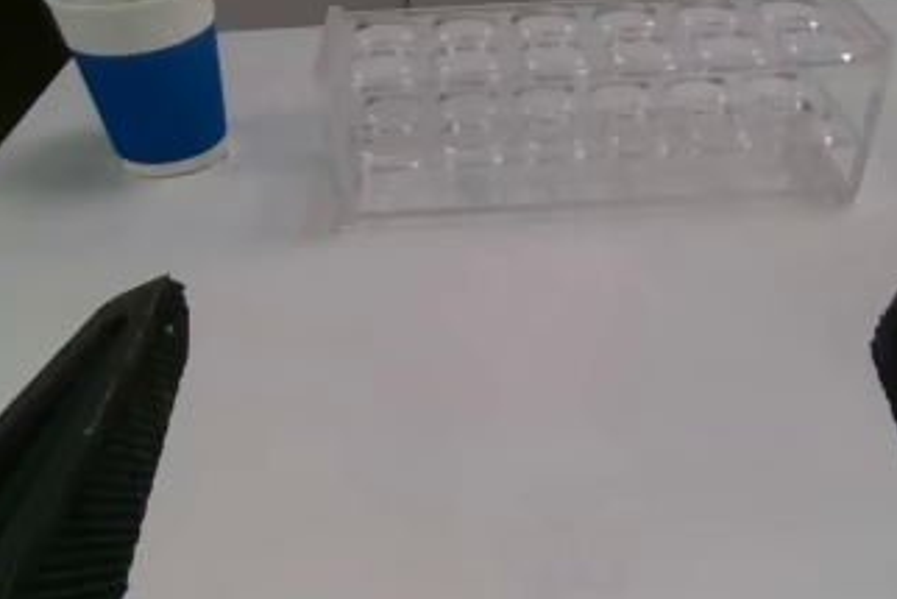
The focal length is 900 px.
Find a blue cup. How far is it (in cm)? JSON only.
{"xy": [132, 4], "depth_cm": 39.8}
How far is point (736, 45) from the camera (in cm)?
38.4
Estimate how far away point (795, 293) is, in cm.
35.8
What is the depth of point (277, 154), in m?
0.472
